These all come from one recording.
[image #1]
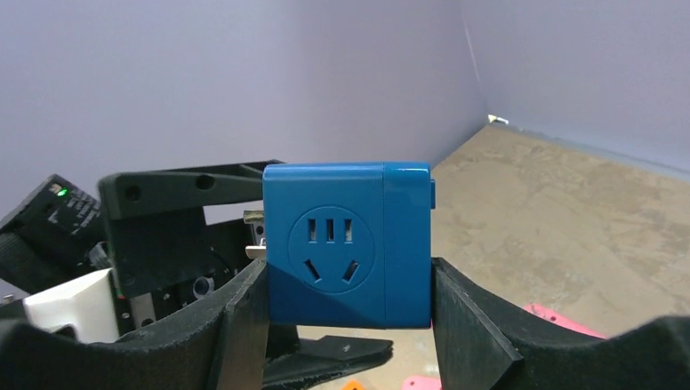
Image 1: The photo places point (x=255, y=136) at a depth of 25.8 in.
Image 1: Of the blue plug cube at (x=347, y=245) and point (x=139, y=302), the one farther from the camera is point (x=139, y=302).
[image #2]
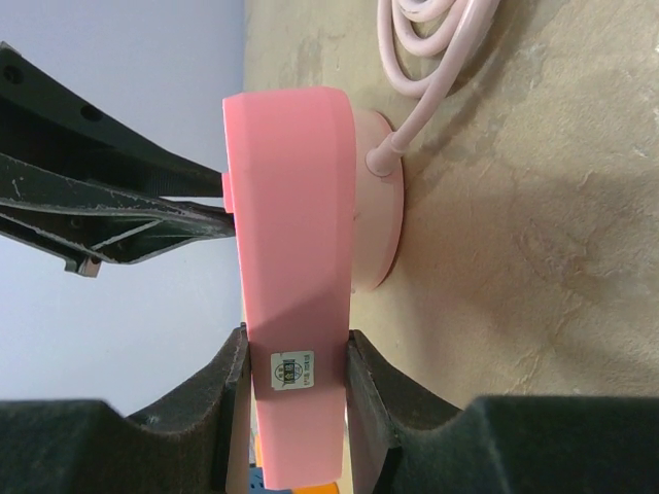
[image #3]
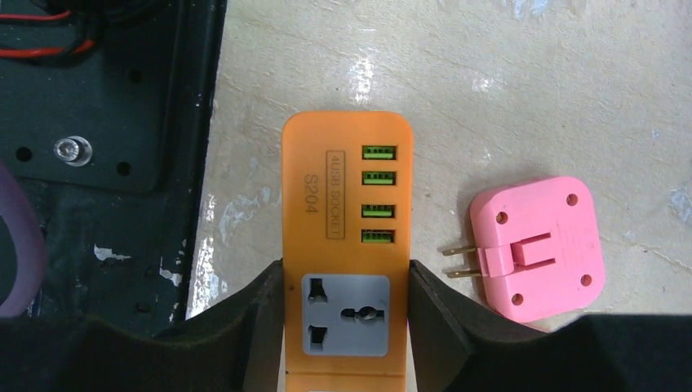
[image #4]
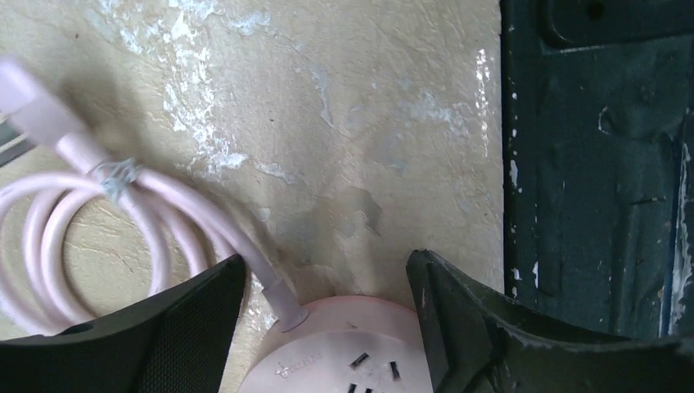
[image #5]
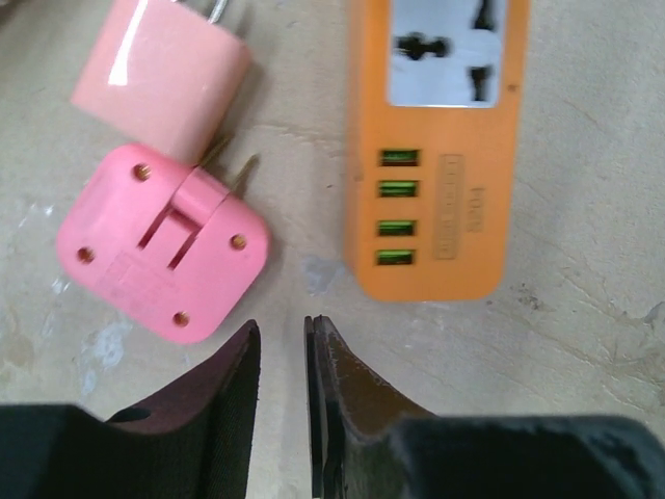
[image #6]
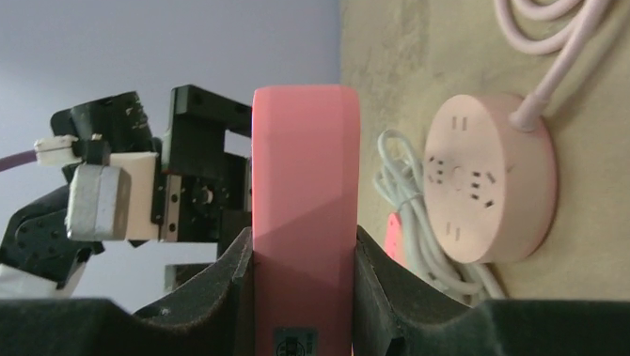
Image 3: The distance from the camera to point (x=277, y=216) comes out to 6.7 in.
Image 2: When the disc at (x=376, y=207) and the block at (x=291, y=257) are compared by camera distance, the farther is the disc.
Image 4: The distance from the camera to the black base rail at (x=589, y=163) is 5.4 in.
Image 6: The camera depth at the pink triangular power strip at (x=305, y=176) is 4.5 in.
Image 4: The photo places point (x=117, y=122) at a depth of 5.9 in.
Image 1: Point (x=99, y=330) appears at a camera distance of 7.4 in.
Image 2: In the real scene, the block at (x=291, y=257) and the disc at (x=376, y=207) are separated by 4.2 in, point to point.
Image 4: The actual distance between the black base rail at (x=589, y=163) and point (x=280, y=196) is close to 4.9 in.
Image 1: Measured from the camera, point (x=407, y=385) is 19.5 in away.
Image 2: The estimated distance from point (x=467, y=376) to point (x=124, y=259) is 7.3 in.
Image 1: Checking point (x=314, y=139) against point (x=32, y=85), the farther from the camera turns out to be point (x=314, y=139).
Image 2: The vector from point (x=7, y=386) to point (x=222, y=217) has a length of 26.7 in.
